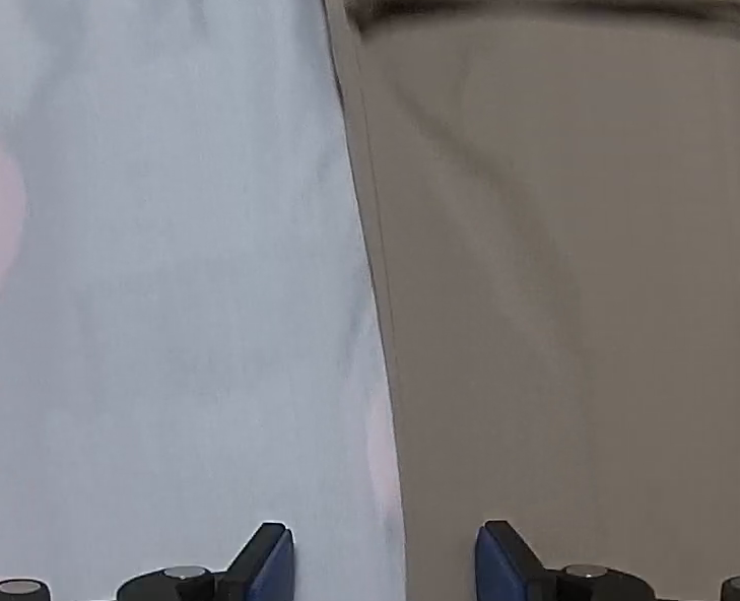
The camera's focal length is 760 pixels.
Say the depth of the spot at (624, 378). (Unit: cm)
approximately 19.1 cm
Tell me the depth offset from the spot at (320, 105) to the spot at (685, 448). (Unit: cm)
approximately -3.9 cm
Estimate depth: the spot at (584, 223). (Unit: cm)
approximately 21.0 cm
